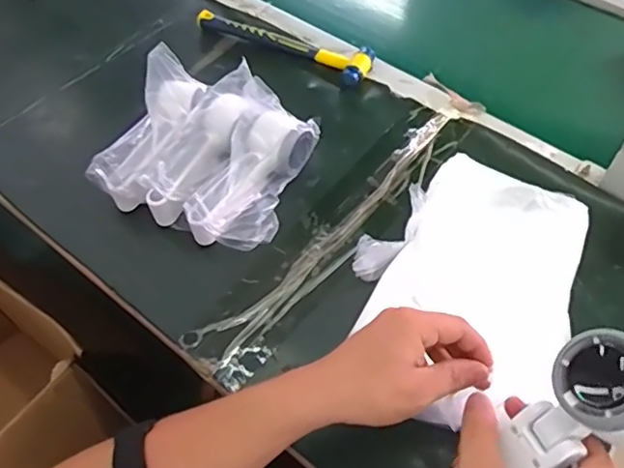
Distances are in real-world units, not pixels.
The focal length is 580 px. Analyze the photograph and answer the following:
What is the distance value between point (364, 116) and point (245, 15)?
260 millimetres

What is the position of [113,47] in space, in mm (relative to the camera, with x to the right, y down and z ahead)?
(-264, -247, 764)

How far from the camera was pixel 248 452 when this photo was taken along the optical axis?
37.7 centimetres

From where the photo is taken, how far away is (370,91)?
722mm

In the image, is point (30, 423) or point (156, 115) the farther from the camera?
point (30, 423)

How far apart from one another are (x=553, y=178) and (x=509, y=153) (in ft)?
0.18

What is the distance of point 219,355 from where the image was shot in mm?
515

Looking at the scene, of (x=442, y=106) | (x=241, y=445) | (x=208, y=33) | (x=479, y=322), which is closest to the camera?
(x=241, y=445)

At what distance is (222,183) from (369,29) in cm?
214.4

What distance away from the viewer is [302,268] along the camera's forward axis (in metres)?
0.57

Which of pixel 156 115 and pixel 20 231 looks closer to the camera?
pixel 156 115

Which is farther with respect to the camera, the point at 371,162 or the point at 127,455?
the point at 371,162

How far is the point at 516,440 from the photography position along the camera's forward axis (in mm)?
364

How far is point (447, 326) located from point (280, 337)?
0.601 ft

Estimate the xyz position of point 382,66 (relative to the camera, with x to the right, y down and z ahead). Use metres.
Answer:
(0.090, -0.212, 0.729)

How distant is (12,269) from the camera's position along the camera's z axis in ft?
4.87

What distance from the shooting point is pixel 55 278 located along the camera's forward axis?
1.51 metres

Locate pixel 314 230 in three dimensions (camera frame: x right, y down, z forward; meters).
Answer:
(0.003, -0.004, 0.595)

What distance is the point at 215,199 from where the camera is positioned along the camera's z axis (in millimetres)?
564

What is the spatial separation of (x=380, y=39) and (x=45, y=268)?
68.15 inches

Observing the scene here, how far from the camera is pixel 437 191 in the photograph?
0.55 metres

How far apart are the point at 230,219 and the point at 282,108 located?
132 mm

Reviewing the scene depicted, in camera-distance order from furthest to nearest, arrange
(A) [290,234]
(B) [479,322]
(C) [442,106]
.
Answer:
(C) [442,106]
(A) [290,234]
(B) [479,322]
